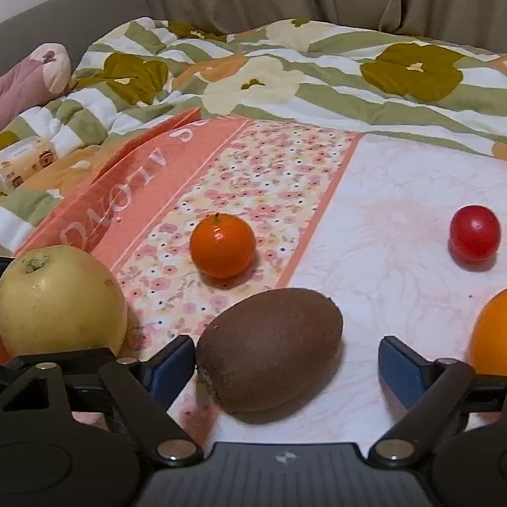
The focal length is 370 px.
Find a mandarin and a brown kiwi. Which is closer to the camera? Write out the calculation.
Mandarin: at (222, 247), depth ≈ 19.8 cm
Brown kiwi: at (269, 346), depth ≈ 14.0 cm
Depths: 14.0 < 19.8
Closer: brown kiwi
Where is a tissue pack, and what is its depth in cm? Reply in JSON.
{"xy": [23, 160], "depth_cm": 63.5}
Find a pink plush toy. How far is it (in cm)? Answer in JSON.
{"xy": [16, 93], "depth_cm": 72.6}
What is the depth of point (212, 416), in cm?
15.7
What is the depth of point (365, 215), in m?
0.234
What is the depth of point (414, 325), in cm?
17.6
